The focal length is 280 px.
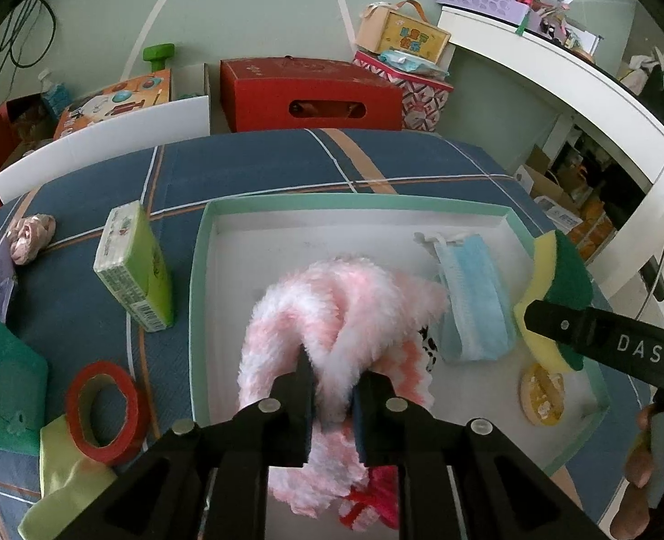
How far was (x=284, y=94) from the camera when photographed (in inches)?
15.13

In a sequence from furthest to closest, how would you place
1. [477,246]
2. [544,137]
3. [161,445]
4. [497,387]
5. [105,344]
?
[544,137], [477,246], [497,387], [105,344], [161,445]

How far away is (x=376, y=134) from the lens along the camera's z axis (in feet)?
1.204

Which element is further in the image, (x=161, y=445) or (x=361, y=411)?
(x=361, y=411)

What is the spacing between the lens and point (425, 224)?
23.8 cm

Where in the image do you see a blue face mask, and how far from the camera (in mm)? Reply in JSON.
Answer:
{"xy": [473, 300], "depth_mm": 166}

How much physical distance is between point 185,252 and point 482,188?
1.142ft

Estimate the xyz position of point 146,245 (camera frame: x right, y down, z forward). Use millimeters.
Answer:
(-96, -14, 122)

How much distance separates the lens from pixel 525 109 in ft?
3.086

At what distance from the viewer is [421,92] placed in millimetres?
536

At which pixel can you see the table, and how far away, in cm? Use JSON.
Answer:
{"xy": [248, 168], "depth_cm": 25.7}

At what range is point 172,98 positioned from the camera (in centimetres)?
33.4

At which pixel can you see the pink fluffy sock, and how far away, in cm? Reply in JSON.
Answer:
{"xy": [344, 305], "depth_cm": 9.4}

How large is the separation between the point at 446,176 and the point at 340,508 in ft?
1.153

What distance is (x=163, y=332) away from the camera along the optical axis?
14.3 centimetres

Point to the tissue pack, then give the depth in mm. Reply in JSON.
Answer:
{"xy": [132, 268], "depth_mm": 105}

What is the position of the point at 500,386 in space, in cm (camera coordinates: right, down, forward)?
(11.8, 8.0, 15.6)

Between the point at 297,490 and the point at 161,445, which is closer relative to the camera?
the point at 161,445

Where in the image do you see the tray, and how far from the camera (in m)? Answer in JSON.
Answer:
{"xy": [198, 287], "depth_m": 0.139}

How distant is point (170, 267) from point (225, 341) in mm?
71

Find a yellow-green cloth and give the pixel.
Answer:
[64, 482]

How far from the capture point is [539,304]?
13.0 cm

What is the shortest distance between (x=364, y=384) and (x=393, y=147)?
0.338 metres
